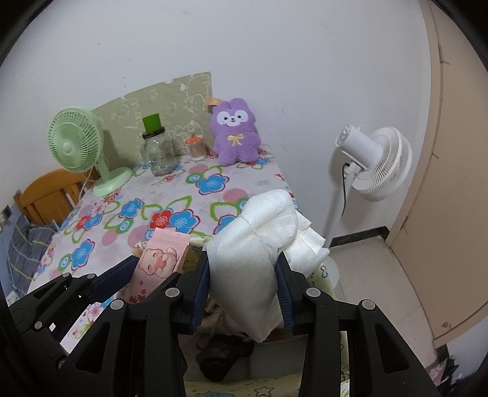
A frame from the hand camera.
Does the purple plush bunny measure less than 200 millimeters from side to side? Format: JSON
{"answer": true}
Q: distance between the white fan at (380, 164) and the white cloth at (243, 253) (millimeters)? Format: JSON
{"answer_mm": 600}
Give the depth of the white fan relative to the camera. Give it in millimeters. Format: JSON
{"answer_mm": 470}
